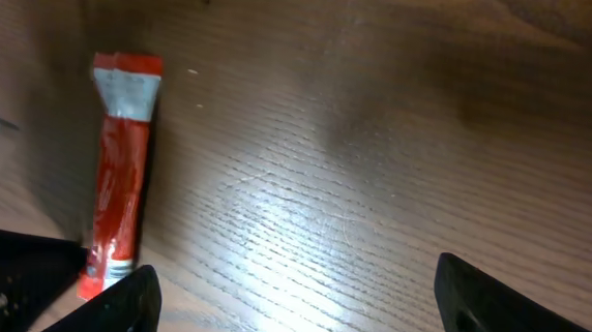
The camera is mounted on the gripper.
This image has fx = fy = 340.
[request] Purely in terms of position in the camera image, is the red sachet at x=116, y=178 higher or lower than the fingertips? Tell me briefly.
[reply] The red sachet at x=116, y=178 is higher in the camera image.
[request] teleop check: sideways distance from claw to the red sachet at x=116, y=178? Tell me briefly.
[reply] From here, 96 millimetres left.
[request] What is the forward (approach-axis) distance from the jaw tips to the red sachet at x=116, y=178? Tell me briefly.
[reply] Close to 93 millimetres.
